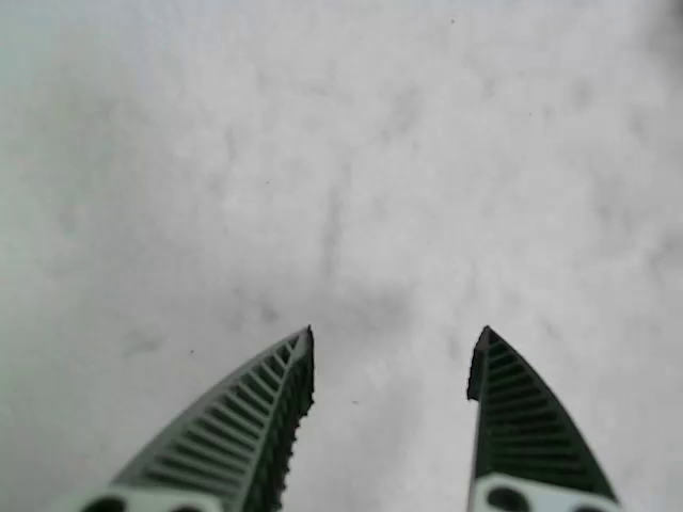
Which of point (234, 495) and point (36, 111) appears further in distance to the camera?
point (36, 111)

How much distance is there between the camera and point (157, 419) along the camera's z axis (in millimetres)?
164

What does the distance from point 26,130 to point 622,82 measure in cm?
20.2

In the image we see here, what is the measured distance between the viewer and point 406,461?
0.150 m

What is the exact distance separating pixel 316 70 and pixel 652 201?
0.365 ft

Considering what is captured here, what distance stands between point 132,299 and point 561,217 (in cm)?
14.3

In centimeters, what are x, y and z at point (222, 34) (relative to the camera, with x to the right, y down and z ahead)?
(-4.1, -7.6, 16.6)

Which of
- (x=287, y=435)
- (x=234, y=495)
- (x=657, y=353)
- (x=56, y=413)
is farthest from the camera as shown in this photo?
(x=56, y=413)

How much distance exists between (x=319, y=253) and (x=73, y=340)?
93 mm

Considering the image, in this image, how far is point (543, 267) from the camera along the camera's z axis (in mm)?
147

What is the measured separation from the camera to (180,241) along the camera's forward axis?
0.542 feet

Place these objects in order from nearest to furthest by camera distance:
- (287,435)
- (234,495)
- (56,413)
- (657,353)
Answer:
(234,495), (287,435), (657,353), (56,413)

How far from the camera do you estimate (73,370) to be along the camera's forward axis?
0.170 metres

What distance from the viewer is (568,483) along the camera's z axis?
81 millimetres

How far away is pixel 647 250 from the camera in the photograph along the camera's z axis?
0.142 metres

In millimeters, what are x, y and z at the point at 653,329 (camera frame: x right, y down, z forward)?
(91, 21, 141)

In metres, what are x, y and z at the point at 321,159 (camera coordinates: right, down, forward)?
(-0.007, -0.032, 0.159)

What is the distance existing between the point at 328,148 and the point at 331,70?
26mm

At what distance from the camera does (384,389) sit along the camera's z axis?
15.2 cm

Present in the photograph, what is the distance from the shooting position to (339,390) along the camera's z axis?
0.507ft

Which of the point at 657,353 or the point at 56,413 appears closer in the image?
the point at 657,353

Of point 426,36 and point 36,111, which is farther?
point 36,111

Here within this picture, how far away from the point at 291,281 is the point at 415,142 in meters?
0.060
